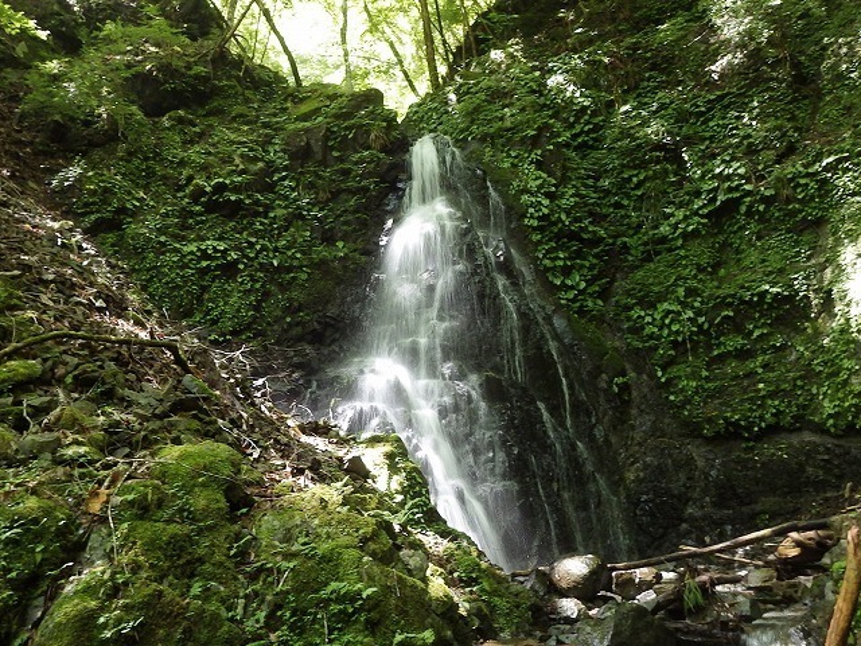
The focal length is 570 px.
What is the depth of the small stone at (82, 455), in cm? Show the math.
Edges: (55, 455), (103, 455)
True span ~ 24.7 cm
Span in the image = 103 - 55 = 48 px
Depth = focal length * true span / span in the image = 570 * 24.7 / 48 = 293.3 cm
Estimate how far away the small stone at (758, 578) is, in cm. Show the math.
Edges: (743, 579), (777, 576)
True span ~ 31.1 cm
Span in the image = sqrt((777 - 743)**2 + (579 - 576)**2) = 34 px
Depth = focal length * true span / span in the image = 570 * 31.1 / 34 = 521.4 cm
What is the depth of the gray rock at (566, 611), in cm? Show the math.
Edges: (549, 606), (588, 612)
True span ~ 32.6 cm
Span in the image = sqrt((588 - 549)**2 + (612 - 606)**2) = 39 px
Depth = focal length * true span / span in the image = 570 * 32.6 / 39 = 476.5 cm
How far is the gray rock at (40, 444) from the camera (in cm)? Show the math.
Edges: (18, 446), (62, 442)
True span ~ 22.7 cm
Span in the image = sqrt((62 - 18)**2 + (446 - 442)**2) = 44 px
Depth = focal length * true span / span in the image = 570 * 22.7 / 44 = 294.1 cm
